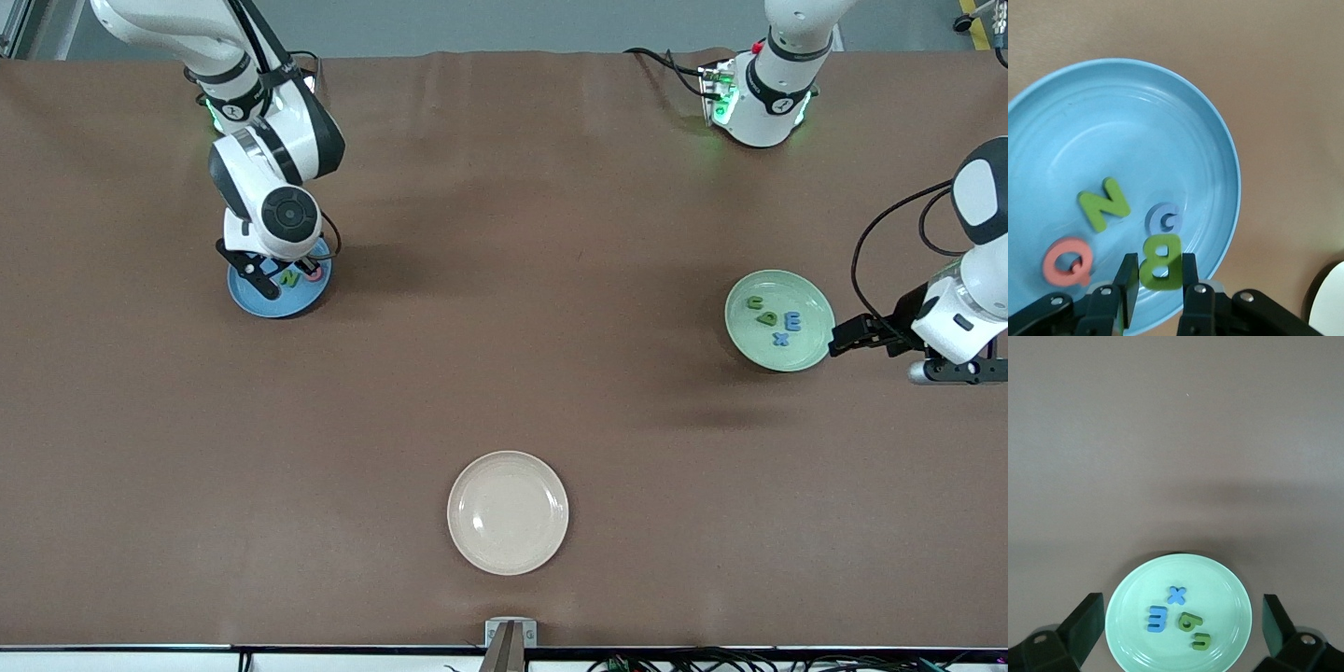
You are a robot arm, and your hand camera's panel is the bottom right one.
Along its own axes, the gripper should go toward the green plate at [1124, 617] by 9.6cm to the left and 11.1cm down.
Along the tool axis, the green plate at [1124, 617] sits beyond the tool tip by 20.6cm.
